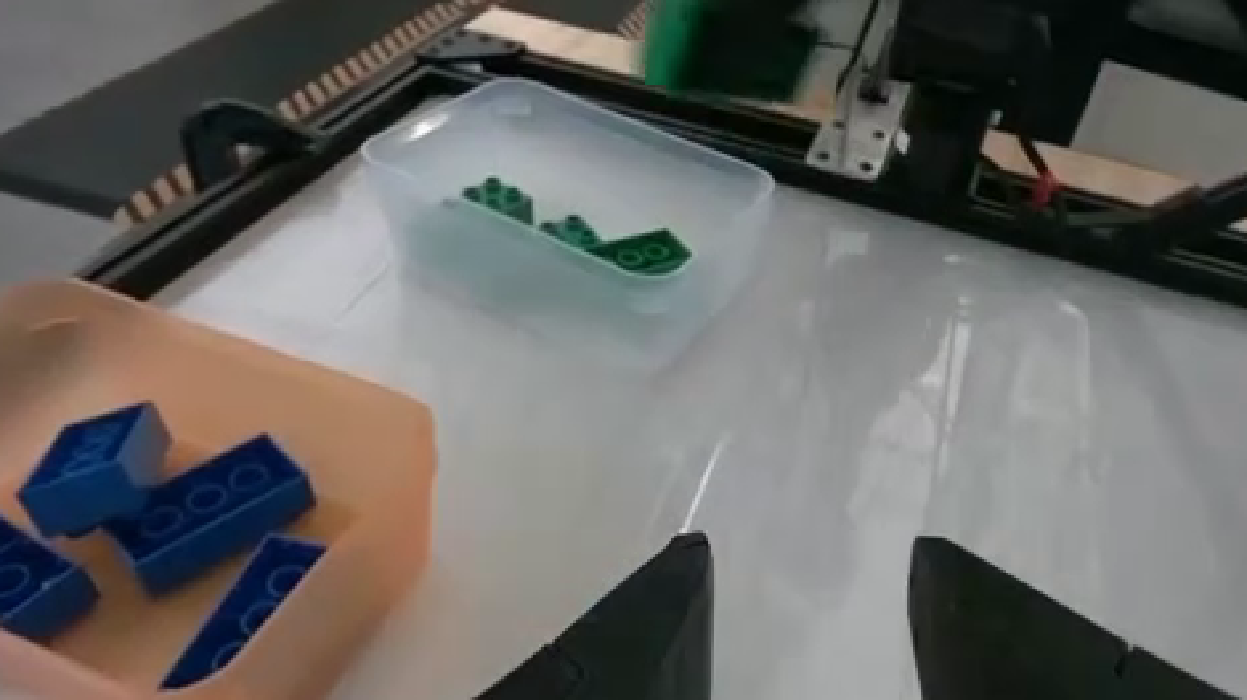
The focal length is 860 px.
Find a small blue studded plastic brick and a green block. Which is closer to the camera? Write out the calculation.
Small blue studded plastic brick: pixel (102, 465), depth ≈ 29.5 cm
Green block: pixel (651, 253), depth ≈ 47.0 cm
Depths: 29.5 < 47.0
Closer: small blue studded plastic brick
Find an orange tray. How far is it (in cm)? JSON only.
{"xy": [54, 351], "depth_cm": 34.4}
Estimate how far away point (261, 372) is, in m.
0.323
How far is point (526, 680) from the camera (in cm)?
6.9
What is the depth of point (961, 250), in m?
0.556
